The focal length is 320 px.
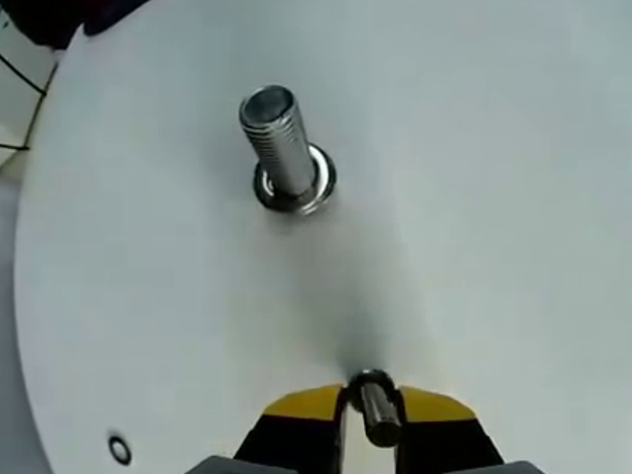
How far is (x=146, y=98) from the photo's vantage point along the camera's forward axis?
19.4 cm

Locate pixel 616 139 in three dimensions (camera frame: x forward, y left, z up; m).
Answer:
(0.145, -0.211, 0.075)

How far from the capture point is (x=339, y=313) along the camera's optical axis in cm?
13.8

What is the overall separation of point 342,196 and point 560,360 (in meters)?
0.14

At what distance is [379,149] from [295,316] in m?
0.09

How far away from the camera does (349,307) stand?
138mm

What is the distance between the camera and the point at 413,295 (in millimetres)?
136

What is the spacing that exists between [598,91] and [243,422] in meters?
0.33

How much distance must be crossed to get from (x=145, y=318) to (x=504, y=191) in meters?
0.20

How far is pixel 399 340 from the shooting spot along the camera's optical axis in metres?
0.13

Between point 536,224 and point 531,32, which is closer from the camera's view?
point 536,224

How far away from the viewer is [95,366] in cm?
14.4

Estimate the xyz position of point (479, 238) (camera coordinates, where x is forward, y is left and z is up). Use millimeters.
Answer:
(139, -78, 0)

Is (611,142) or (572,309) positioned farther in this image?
(611,142)

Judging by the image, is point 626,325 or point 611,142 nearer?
point 626,325

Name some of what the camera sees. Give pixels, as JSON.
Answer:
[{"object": "small bolt", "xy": [373, 405]}]

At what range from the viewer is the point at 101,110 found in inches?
7.90

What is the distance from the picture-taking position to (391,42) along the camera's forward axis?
181 mm
